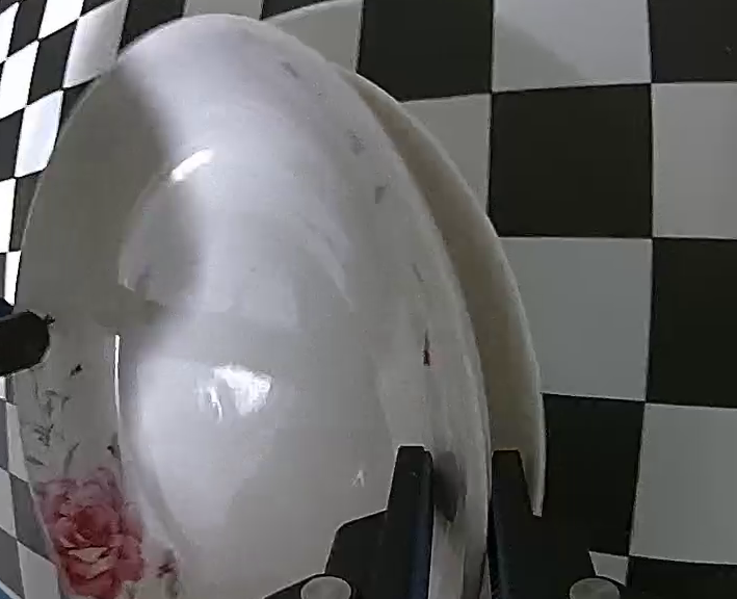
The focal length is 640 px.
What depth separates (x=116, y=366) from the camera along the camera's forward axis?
0.218 metres

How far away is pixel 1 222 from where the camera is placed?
0.990 feet

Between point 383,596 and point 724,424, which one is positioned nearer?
point 383,596

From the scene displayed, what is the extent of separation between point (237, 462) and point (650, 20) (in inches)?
6.67

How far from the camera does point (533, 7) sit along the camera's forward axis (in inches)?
6.03

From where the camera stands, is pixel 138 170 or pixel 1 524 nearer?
pixel 138 170

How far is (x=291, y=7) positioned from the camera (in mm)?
197

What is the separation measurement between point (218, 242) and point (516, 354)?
3.99 inches

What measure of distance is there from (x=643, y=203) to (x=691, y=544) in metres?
0.083

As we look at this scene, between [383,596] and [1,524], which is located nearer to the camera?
[383,596]

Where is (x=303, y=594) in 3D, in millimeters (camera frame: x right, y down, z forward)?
(-10, 39, 79)

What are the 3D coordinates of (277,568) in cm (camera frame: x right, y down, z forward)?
(-2.9, 7.9, 17.5)

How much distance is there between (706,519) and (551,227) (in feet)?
0.265

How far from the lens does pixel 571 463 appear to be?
0.479ft

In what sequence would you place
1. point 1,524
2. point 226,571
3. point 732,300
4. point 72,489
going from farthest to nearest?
point 1,524 → point 72,489 → point 226,571 → point 732,300

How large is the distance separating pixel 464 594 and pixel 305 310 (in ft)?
0.285

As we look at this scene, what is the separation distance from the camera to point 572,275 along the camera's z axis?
14.7 cm

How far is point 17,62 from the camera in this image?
30.7 cm

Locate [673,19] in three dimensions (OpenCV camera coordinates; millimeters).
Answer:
(73, -70, 134)

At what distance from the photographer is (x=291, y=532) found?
0.174 metres

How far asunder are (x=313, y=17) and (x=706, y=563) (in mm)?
194

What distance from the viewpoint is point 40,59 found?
0.955 ft

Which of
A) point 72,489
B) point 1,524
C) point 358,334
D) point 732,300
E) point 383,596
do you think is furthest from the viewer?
point 1,524
